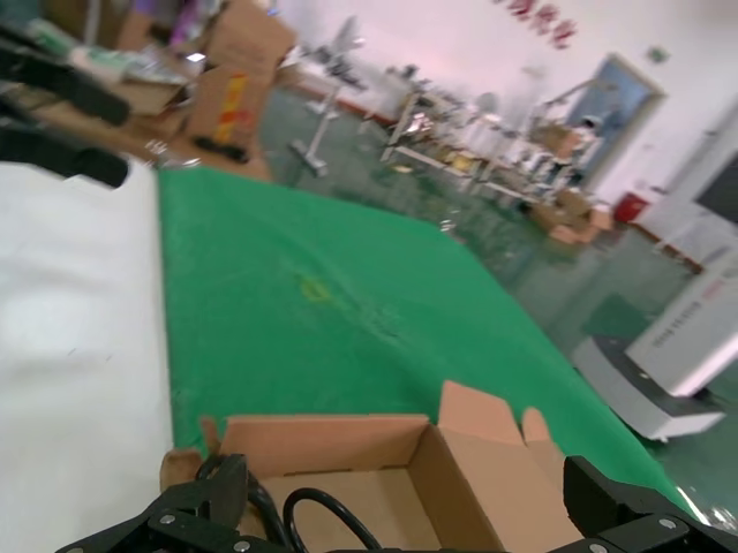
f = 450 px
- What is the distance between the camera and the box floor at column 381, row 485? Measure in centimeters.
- Roughly 37.0 centimeters.
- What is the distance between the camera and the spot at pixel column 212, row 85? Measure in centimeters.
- Roughly 143.6 centimeters.
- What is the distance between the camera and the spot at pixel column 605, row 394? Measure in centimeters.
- Roughly 203.4 centimeters.
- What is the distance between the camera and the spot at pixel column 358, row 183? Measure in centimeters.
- Roughly 354.8 centimeters.
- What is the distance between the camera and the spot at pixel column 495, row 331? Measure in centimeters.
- Roughly 69.2 centimeters.
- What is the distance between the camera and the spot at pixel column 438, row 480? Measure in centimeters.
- Roughly 36.5 centimeters.
